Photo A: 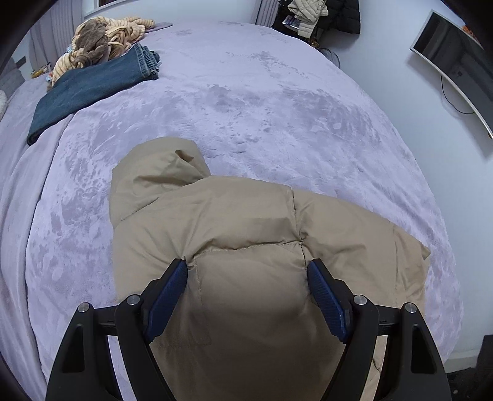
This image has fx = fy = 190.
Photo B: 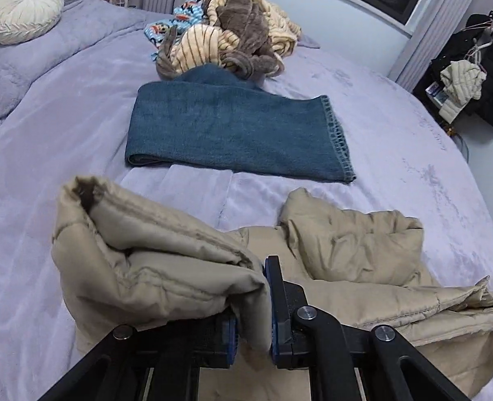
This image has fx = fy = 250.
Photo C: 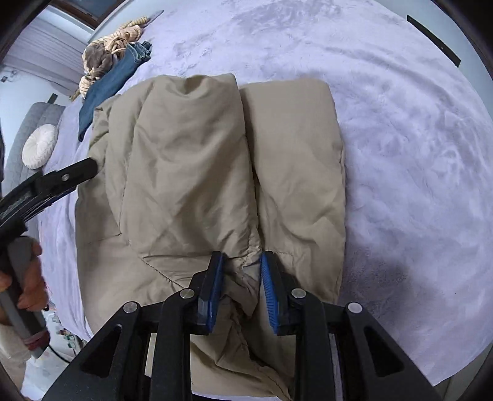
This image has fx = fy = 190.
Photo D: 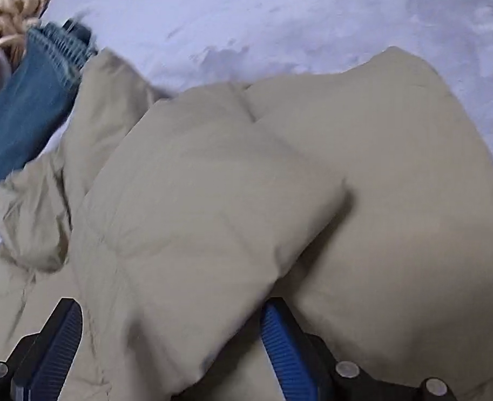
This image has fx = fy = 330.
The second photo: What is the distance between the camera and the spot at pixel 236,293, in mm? around 73 mm
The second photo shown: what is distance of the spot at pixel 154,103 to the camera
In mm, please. around 435 mm
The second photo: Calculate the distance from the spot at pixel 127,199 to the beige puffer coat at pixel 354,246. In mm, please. around 335 mm
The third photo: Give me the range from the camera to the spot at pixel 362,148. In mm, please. around 144 mm
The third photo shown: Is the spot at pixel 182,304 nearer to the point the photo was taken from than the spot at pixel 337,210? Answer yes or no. yes
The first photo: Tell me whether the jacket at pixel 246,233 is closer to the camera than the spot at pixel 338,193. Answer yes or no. yes
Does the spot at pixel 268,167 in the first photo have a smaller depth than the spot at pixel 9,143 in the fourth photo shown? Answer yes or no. yes
